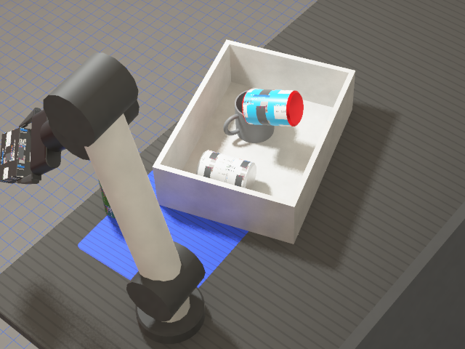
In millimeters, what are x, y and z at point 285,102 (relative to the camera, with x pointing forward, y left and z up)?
(1975, -108, 144)

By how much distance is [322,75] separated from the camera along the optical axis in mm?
2147

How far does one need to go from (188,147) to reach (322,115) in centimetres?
31.8

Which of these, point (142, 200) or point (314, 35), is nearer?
point (142, 200)

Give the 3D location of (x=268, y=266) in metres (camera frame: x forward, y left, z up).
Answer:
(1.935, -0.071, -0.182)

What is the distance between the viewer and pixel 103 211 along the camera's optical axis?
203.9 cm

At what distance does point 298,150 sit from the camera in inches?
83.74

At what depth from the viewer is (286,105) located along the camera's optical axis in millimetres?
1973

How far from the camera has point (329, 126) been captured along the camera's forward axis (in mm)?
2010

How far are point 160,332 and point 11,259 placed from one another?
1359mm

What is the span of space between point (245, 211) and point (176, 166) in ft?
0.669

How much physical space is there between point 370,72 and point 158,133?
123.8 cm

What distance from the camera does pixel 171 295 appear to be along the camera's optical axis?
172.6cm

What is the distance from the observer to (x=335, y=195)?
2046 mm

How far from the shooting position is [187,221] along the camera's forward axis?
6.609ft

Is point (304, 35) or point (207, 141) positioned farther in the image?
point (304, 35)

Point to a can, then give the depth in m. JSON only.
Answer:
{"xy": [227, 169], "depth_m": 2.005}

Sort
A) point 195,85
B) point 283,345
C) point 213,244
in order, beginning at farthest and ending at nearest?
1. point 195,85
2. point 213,244
3. point 283,345
